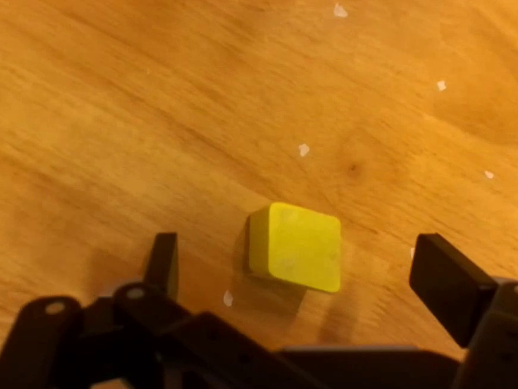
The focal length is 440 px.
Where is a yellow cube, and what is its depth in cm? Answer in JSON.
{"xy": [294, 246], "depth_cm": 18.2}
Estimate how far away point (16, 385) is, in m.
0.082
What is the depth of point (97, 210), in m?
0.190
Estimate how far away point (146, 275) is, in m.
0.125
